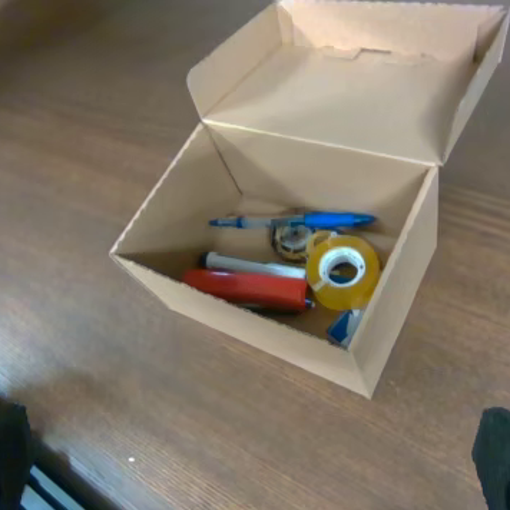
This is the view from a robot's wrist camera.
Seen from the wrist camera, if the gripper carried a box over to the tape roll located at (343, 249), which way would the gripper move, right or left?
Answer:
right
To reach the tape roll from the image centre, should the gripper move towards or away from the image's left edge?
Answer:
away from
